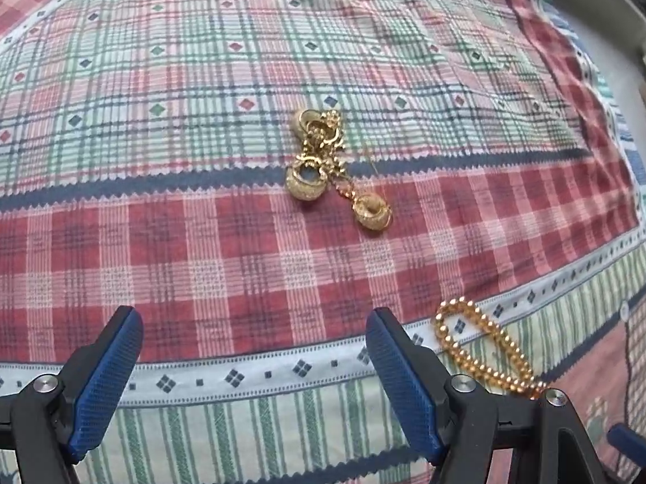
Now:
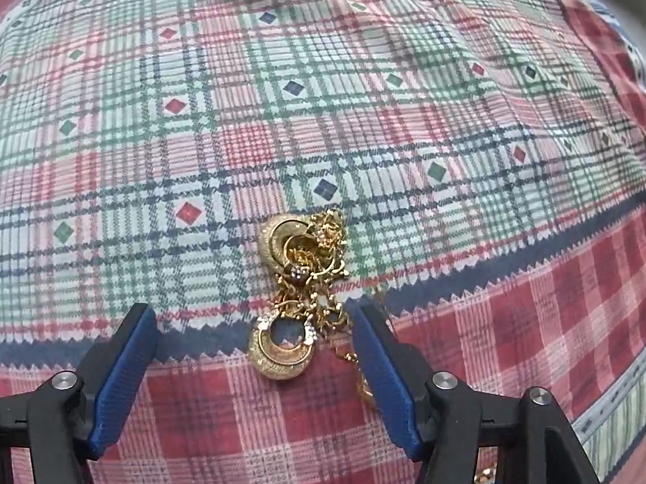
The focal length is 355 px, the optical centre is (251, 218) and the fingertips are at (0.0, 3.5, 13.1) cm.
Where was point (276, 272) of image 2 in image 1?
[302, 139]
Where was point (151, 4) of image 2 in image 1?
out of view
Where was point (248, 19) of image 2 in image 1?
[281, 2]
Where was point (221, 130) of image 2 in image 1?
[266, 63]
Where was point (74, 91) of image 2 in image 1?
[160, 30]
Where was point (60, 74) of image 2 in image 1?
[146, 18]
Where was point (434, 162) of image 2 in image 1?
[399, 97]
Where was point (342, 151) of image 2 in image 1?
[340, 83]
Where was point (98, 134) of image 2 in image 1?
[182, 56]
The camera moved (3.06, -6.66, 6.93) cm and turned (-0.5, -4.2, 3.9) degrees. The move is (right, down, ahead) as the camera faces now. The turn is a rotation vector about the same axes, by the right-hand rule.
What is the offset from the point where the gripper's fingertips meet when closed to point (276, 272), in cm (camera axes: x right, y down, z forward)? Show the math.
Same point in image 1: (302, 139)
Lens distortion: small
Corrected for the turn = (302, 139) rotated by (0.5, 4.2, -3.9) degrees = (323, 130)
Parallax in y = 130 - 272 = -142 px
Pixels from centre = 130 - 218 = -88 px
Depth = (focal length * move down - pixels from centre * move ahead) / parallax = (355 * (-6.66) - (-88) * 6.93) / (-142) = (-2364.3 - (-609.84)) / (-142) = -1754.46 / (-142) = 12.4 cm
Right of the camera = (x - centre x) * depth / focal length = (276 - 251) * 12.4 / 355 = 0.9 cm
Down from the camera = (y - centre y) * depth / focal length = (272 - 218) * 12.4 / 355 = 1.9 cm
Offset = (right, down, depth) - fingertips = (0.9, 1.9, 12.4) - (0.0, 3.5, 13.1) = (0.9, -1.6, -0.7) cm
Is that point where the fingertips would close? maybe
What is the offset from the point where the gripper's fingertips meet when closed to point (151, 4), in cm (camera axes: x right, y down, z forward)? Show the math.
Same point in image 1: out of view, so can't triangulate
Depth ≈ 16.7 cm
Right of the camera ≈ -5.6 cm
Down from the camera ≈ -12.1 cm
Offset = (right, down, depth) - fingertips = (-5.6, -12.1, 16.7) - (0.0, 3.5, 13.1) = (-5.6, -15.6, 3.6) cm
Is that point where the fingertips would close? no
